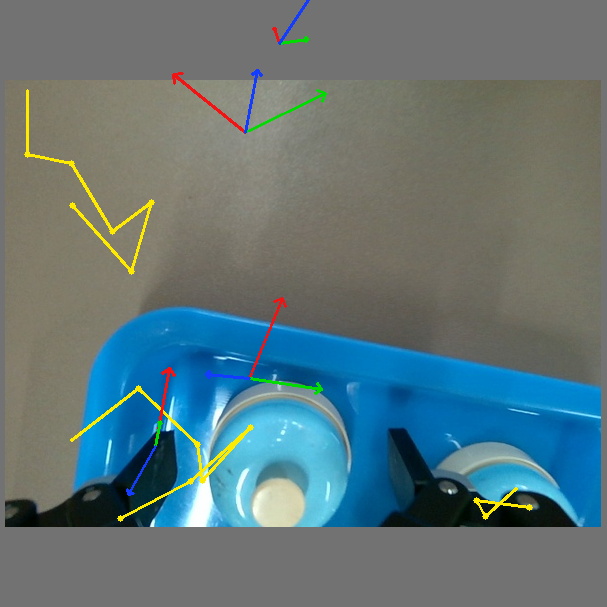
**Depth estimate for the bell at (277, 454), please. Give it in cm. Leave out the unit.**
14

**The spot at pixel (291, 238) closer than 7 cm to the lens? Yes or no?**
No.

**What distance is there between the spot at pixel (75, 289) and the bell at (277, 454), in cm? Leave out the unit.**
12

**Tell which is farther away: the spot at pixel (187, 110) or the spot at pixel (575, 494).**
spot at pixel (575, 494)

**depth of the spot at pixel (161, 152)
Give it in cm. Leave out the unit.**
15

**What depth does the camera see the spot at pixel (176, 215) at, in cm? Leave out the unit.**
16

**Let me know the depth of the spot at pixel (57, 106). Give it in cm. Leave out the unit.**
15

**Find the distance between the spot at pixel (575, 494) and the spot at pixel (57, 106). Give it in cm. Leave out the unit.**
30

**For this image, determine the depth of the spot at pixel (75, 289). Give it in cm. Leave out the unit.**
16

